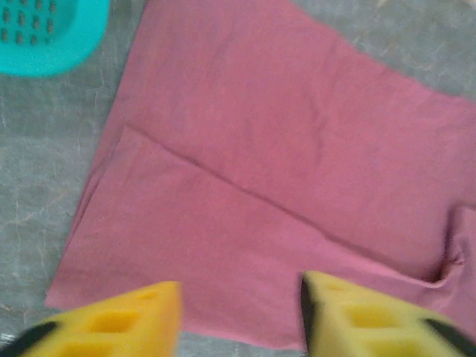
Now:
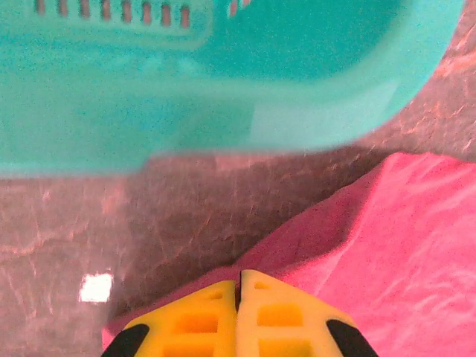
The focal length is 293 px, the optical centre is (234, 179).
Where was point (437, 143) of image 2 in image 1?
[250, 185]
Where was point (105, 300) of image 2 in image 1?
out of view
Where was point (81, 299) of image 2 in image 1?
out of view
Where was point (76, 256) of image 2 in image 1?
out of view
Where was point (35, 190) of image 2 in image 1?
out of view
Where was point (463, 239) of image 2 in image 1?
[267, 263]
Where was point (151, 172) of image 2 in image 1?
[26, 151]
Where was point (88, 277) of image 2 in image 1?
out of view
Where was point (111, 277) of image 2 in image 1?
out of view
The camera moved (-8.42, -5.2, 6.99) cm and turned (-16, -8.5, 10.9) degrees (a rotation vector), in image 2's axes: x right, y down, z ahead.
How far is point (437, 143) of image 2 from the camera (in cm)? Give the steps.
Match in image 1: (250, 185)
Lens distortion: small
With the camera's turn undone = (250, 185) rotated by (16, 8.5, -10.9) degrees = (288, 93)
Disparity in x = 288 − 437 = -149 px
Pixels from centre = 288 − 234 = 54 px
Depth = (focal length × move right − pixels from centre × move ahead) ÷ disparity = (293 × (-8.42) − 54 × 6.99) ÷ (-149) = (-2467.06 − 377.46) ÷ (-149) = -2844.52 ÷ (-149) = 19.1 cm
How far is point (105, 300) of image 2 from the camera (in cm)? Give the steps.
Match in image 1: out of view, so can't triangulate
Depth by eye ≈ 16.3 cm
